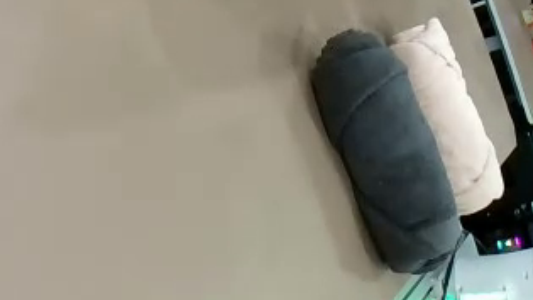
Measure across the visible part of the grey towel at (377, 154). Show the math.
True size ≈ 8.0 cm
Opposite edges: (345, 168), (432, 132)
Apparent size = √((432 - 345)² + (168 - 132)²) = 94 px
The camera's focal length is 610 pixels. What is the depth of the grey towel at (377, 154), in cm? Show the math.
Depth = focal length × true size / apparent size = 610 × 8.0 / 94 = 51.9 cm
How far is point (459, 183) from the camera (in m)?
0.658
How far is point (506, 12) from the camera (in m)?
2.006
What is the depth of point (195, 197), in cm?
35.7
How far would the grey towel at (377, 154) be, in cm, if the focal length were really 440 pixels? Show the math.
Depth = focal length × true size / apparent size = 440 × 8.0 / 94 = 37.4 cm
